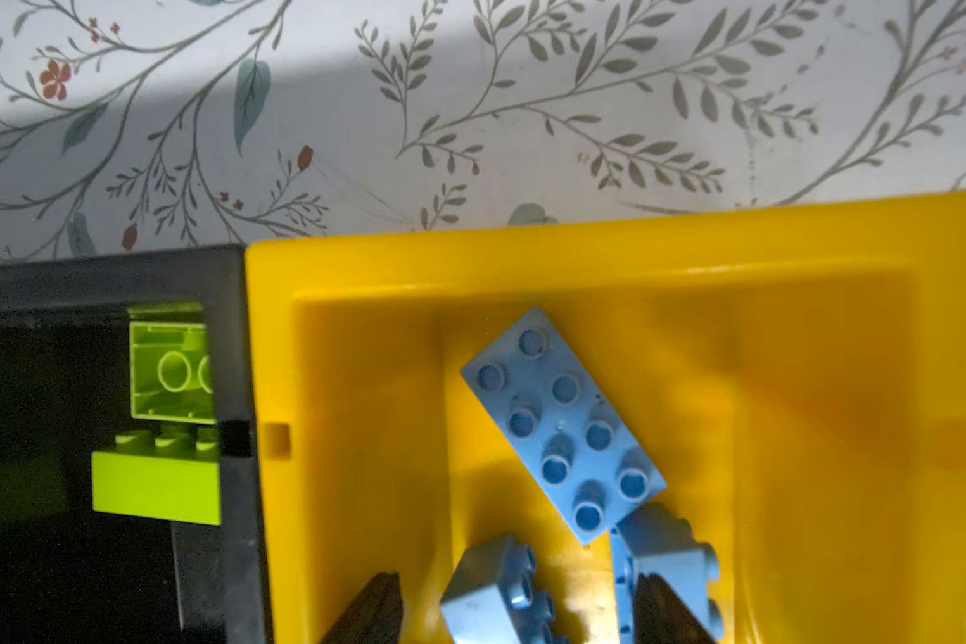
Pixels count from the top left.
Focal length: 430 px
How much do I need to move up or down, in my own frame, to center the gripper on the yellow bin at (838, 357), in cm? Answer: 5.2 cm up.
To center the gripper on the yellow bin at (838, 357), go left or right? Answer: Right.
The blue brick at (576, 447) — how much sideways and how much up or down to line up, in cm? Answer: 1.5 cm right; 0.9 cm up.
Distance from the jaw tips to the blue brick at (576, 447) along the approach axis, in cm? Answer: 4.0 cm.
